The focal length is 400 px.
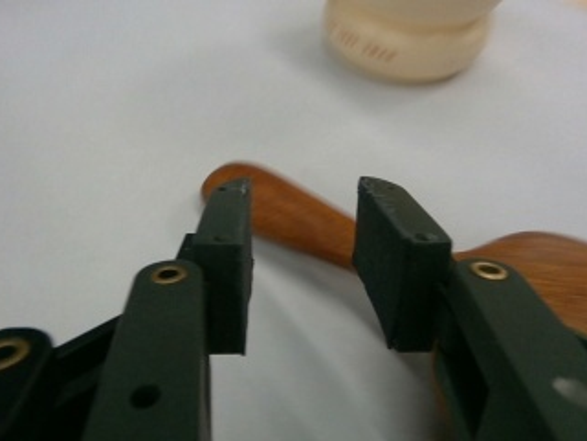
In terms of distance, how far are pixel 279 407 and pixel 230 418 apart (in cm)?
1.6

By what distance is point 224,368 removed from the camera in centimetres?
13.7

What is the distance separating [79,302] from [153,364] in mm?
116

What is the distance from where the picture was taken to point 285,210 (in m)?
0.155

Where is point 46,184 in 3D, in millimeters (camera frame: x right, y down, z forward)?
(-119, -17, 186)

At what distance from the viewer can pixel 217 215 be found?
88 mm

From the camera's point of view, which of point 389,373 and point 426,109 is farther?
point 426,109

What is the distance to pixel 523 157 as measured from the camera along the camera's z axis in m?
0.216

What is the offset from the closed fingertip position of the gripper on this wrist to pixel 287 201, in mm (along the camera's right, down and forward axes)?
(-7, -14, 46)

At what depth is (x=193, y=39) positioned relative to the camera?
0.280m

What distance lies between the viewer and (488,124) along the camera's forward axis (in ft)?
0.769

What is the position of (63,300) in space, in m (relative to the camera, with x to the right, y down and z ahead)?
(-0.089, 0.031, 0.149)

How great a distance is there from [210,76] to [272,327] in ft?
0.570

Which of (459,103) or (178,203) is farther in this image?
(459,103)

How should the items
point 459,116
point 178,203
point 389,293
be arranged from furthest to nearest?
1. point 459,116
2. point 178,203
3. point 389,293

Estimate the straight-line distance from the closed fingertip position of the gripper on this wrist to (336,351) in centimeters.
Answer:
5.2

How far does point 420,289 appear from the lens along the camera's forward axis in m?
0.082

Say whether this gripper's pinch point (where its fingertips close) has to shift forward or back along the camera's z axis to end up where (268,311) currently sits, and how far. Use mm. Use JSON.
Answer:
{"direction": "forward", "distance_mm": 39}

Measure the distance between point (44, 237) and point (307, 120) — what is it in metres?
0.145

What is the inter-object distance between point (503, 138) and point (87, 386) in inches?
9.17

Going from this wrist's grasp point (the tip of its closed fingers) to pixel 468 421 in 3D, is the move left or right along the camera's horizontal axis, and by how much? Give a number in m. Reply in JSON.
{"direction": "right", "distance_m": 0.026}

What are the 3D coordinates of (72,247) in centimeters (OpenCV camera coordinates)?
(-9.4, 1.1, 16.5)

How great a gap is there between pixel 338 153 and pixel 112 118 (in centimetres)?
12.7

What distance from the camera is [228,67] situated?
0.849 ft

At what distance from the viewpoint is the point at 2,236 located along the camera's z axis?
0.546 feet

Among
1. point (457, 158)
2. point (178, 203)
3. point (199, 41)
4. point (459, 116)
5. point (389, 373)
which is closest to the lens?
point (389, 373)

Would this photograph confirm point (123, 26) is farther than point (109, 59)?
Yes
